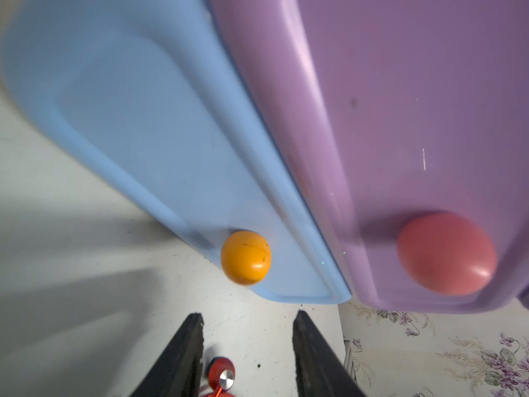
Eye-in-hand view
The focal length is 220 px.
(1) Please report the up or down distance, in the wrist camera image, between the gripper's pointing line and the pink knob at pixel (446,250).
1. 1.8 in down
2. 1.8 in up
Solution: 2
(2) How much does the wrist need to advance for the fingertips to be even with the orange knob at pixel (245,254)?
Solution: 0.5 in
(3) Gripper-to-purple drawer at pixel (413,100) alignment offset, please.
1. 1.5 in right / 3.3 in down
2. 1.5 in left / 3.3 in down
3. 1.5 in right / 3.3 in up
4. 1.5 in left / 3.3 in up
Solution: 3
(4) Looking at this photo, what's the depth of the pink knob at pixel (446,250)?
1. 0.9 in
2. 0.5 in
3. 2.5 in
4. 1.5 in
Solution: 3
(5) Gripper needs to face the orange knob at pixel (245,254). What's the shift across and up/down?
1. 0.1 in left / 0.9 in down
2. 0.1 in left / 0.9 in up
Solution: 2
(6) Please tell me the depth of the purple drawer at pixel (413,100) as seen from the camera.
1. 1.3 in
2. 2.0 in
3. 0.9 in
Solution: 2
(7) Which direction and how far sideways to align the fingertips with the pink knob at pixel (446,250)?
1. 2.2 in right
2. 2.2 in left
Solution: 1
